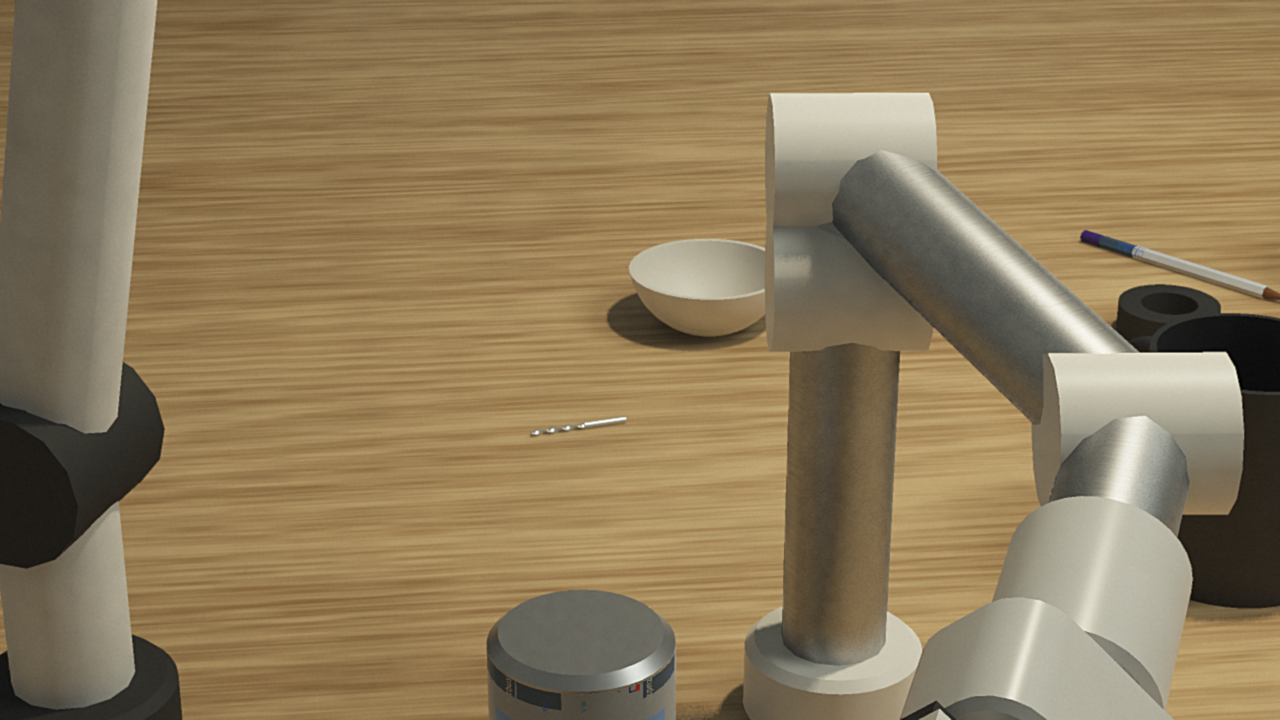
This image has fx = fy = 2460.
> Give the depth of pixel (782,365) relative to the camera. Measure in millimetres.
1352 millimetres
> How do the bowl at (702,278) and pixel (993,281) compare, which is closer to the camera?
pixel (993,281)
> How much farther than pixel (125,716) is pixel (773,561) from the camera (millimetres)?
184 millimetres
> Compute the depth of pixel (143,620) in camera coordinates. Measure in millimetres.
1101 millimetres
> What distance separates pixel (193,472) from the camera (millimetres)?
1234 millimetres
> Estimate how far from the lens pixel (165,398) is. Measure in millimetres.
1312 millimetres
